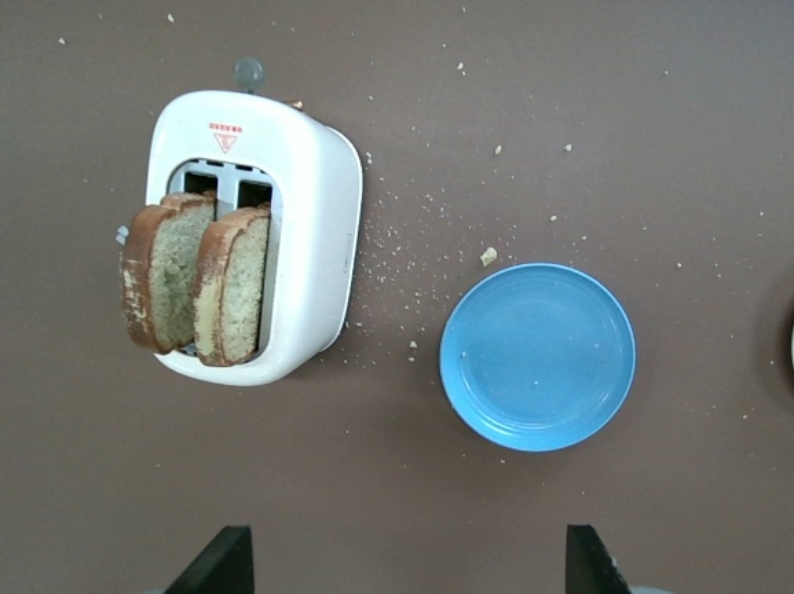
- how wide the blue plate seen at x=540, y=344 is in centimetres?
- 19.7 cm
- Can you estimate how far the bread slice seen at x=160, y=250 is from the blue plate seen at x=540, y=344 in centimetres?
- 36.2 cm
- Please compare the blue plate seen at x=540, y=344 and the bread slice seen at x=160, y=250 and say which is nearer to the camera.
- the bread slice
